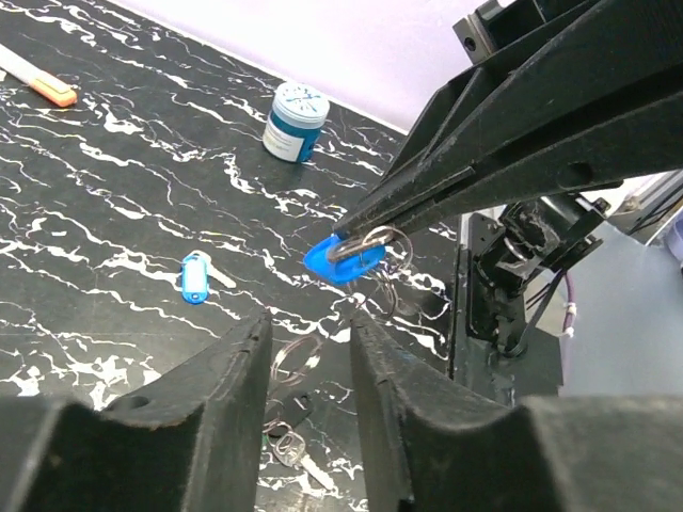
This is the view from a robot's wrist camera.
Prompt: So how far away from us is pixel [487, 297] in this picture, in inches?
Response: About 21 in.

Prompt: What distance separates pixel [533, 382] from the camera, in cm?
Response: About 48 cm.

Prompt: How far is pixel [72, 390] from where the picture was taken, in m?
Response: About 0.31 m.

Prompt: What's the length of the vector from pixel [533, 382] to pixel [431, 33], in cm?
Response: About 47 cm.

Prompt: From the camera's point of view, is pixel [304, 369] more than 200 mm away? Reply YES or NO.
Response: YES.

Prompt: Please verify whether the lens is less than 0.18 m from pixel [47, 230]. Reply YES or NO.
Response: NO.

